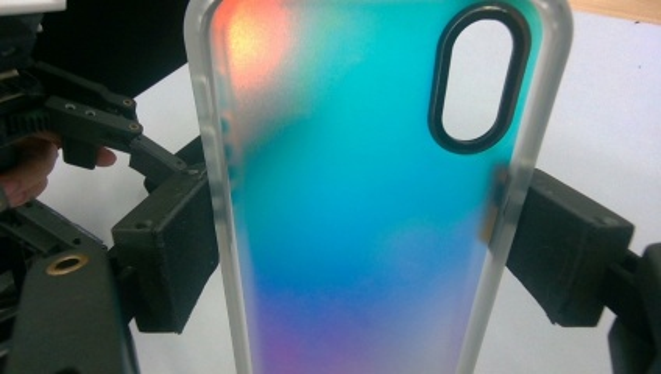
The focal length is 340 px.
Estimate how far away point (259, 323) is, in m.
0.112
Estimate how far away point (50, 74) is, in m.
0.197
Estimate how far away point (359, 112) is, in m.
0.079
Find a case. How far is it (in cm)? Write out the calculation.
Position in the image: (368, 201)
Endpoints: (211, 186), (526, 186)
Size in pixels = 526 - 211 = 315 px
True size ≈ 8.0 cm
Depth = focal length · true size / size in pixels = 340 · 8.0 / 315 = 8.6 cm
